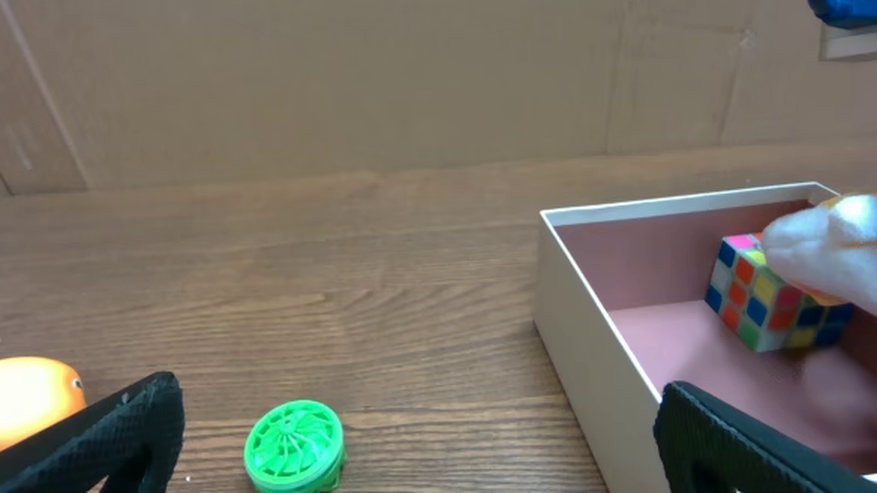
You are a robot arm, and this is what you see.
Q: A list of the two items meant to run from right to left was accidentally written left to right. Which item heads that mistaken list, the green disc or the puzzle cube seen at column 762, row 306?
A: the green disc
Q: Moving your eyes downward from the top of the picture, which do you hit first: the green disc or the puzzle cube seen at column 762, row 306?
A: the puzzle cube
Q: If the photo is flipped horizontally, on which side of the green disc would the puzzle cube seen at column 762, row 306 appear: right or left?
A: left
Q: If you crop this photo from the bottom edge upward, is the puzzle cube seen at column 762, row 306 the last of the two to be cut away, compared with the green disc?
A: yes
